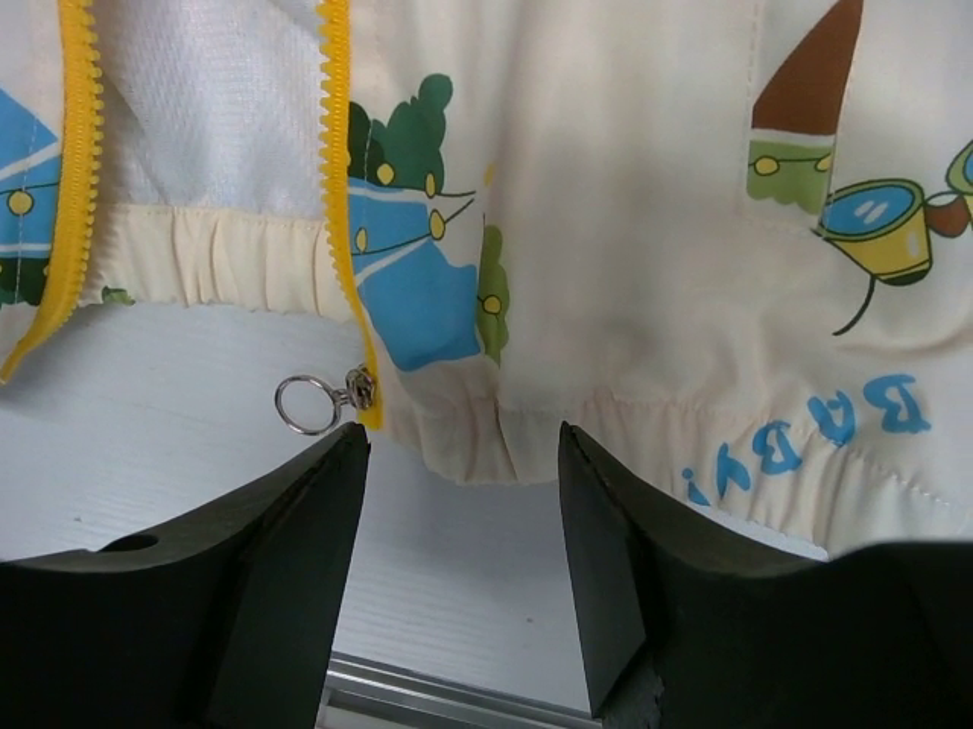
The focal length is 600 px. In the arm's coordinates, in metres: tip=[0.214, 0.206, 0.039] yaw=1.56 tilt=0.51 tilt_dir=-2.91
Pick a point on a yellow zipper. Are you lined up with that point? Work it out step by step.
Yellow zipper: pixel (82, 105)
Spot straight below the gripper: (476, 399)
Error right in the picture ≈ -0.096 m
Error up in the picture ≈ 0.077 m
Picture right, in the arm's axes = (cos(yaw), sin(yaw)) = (cos(1.56), sin(1.56)) = (0.011, 1.000)
Picture up, in the arm's axes = (-sin(yaw), cos(yaw)) = (-1.000, 0.011)
Move = error right · picture right + error up · picture up = -0.096 · (0.011, 1.000) + 0.077 · (-1.000, 0.011) = (-0.078, -0.095) m
New position = tip + move = (0.214, 0.206) + (-0.078, -0.095) = (0.136, 0.111) m
Distance to move = √((-0.078)² + (-0.095)²) = 0.123 m
Lined up (within 0.02 m)? 0.123 ≥ 0.02, so no
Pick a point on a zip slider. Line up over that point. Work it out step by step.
Zip slider: pixel (356, 394)
Spot straight below the gripper: (476, 399)
Error right in the picture ≈ -0.038 m
Error up in the picture ≈ -0.003 m
Picture right, in the arm's axes = (cos(yaw), sin(yaw)) = (cos(1.56), sin(1.56)) = (0.011, 1.000)
Picture up, in the arm's axes = (-sin(yaw), cos(yaw)) = (-1.000, 0.011)
Move = error right · picture right + error up · picture up = -0.038 · (0.011, 1.000) + (-0.003) · (-1.000, 0.011) = (0.003, -0.038) m
New position = tip + move = (0.214, 0.206) + (0.003, -0.038) = (0.217, 0.168) m
Distance to move = √(0.003² + (-0.038)²) = 0.038 m
Lined up already (within 0.02 m)? 0.038 ≥ 0.02, so no
